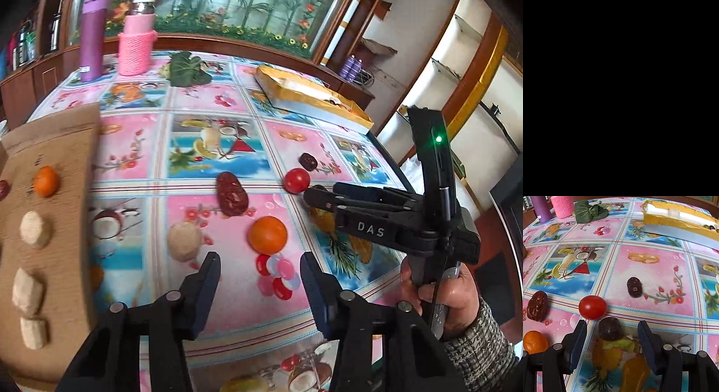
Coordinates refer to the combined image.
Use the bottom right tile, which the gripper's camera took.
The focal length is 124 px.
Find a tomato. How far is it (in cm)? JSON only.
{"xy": [592, 306], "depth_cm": 13.0}
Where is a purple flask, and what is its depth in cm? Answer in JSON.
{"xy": [538, 199], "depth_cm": 33.0}
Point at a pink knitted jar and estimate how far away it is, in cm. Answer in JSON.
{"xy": [561, 201], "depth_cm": 32.8}
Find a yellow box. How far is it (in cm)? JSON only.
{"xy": [694, 227], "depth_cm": 18.7}
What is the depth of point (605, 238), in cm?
24.8
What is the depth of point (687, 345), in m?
0.113
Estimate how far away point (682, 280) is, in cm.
16.6
